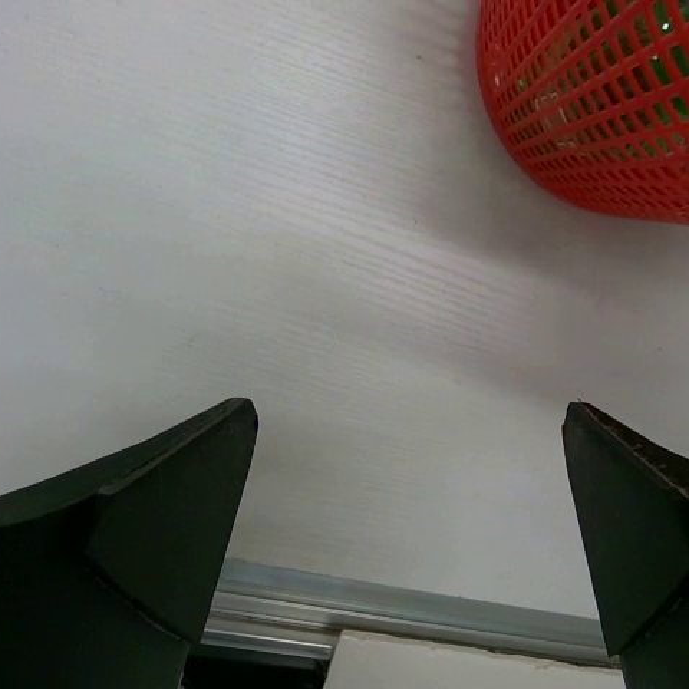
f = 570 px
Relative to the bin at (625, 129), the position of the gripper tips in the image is lower.
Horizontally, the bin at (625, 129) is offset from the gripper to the right.
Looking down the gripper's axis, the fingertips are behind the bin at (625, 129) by 9.1 cm.
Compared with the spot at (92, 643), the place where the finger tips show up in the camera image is higher.
